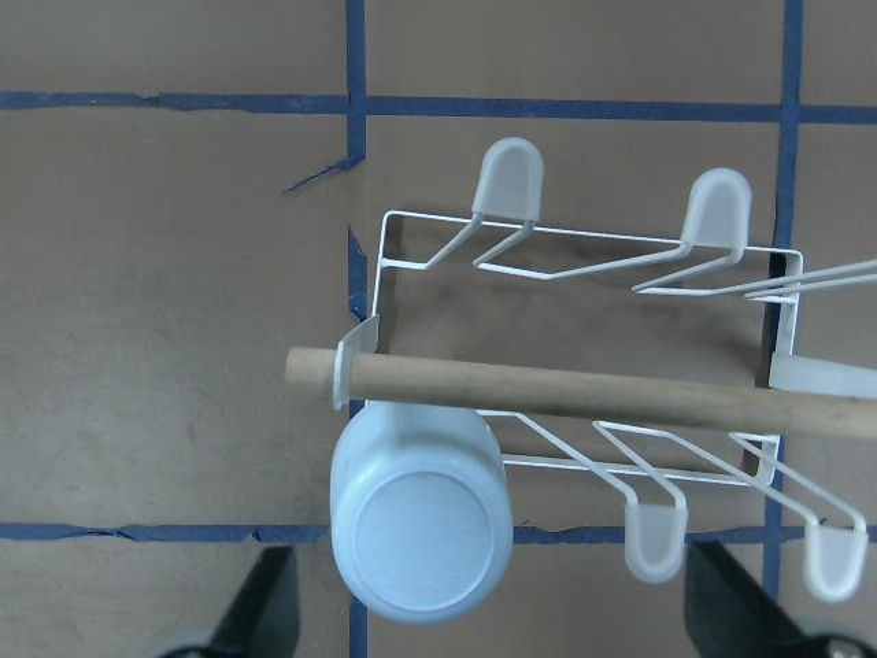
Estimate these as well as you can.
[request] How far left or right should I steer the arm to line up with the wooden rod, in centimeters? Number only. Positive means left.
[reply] -3.8
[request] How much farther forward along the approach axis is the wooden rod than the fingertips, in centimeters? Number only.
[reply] 2.4
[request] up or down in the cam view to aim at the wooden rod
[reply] up
